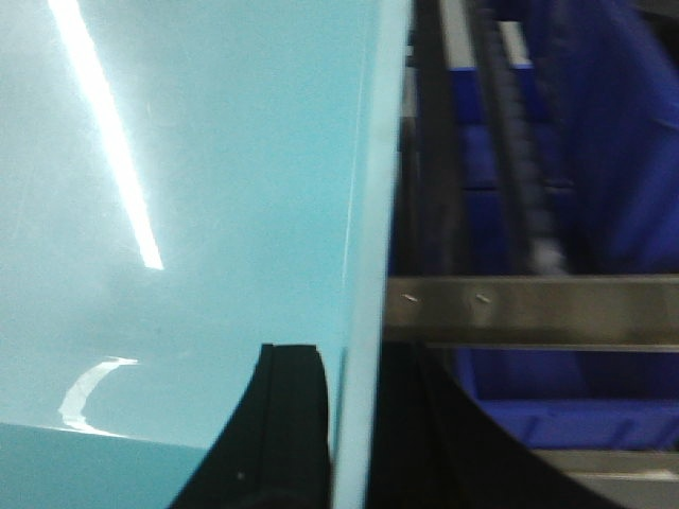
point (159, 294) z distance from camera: 0.184 metres
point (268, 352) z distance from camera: 0.102 metres
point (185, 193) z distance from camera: 0.184 metres
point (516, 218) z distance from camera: 0.509 metres
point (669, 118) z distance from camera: 0.344 metres
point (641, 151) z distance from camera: 0.381 metres
